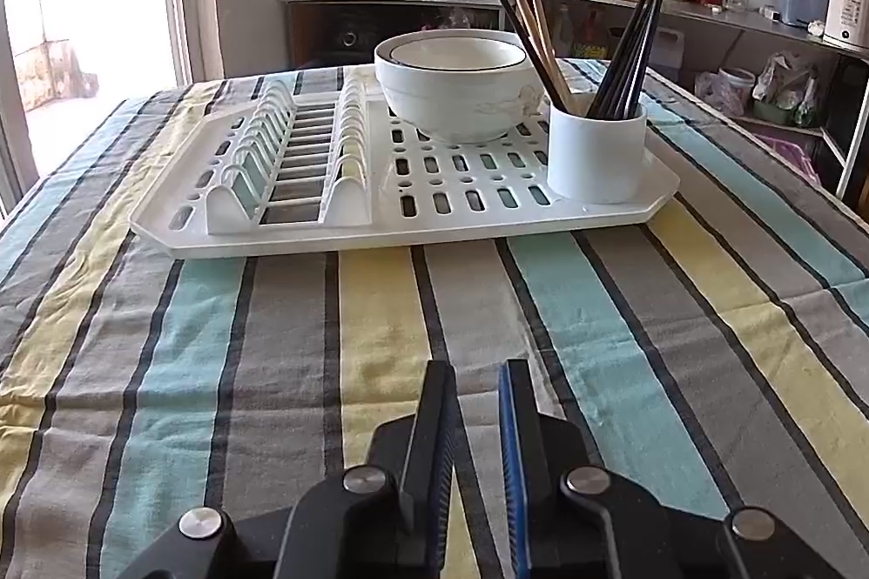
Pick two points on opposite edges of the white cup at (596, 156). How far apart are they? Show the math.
Real span ≈ 6.7 cm
Endpoints: (547, 153), (644, 159)
Span in the image = sqrt((644 - 547)^2 + (159 - 153)^2) = 97 px
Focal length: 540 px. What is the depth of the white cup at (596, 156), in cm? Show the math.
Depth = focal length * real span / span in the image = 540 * 6.7 / 97 = 37.3 cm
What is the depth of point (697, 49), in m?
1.614
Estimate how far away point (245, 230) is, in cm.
31.8
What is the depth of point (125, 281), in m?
0.285
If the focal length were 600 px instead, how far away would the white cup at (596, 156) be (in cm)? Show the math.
Depth = focal length * real span / span in the image = 600 * 6.7 / 97 = 41.4 cm
